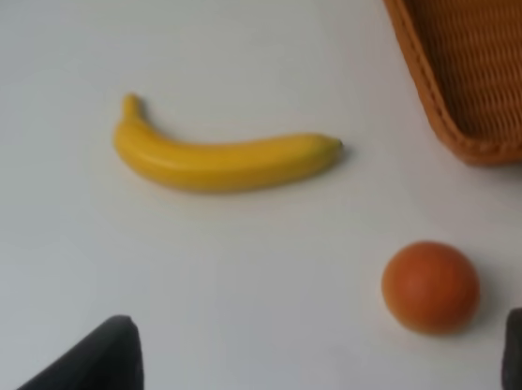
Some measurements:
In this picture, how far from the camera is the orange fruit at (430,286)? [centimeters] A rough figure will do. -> 37
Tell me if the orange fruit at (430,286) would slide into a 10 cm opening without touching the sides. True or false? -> True.
